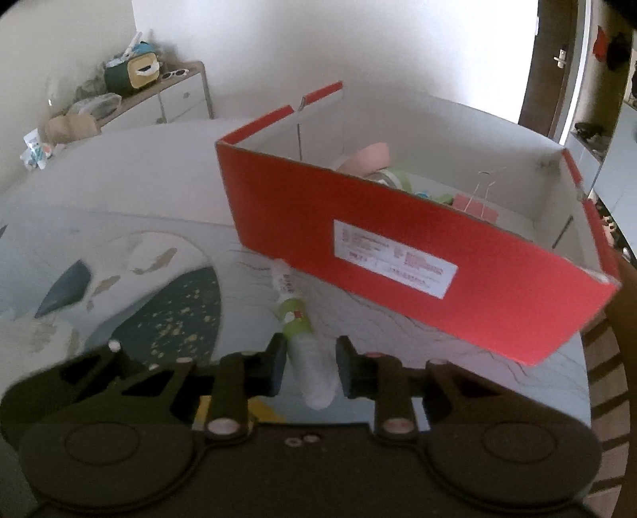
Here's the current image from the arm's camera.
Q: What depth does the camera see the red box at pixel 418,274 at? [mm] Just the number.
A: 169
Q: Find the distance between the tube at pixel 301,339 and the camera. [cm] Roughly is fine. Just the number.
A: 15
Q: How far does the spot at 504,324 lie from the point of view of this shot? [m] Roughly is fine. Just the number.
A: 0.16
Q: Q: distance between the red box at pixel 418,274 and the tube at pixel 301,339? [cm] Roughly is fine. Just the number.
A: 8
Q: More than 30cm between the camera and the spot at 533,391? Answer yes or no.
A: no
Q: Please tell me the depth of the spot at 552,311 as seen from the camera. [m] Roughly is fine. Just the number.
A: 0.13
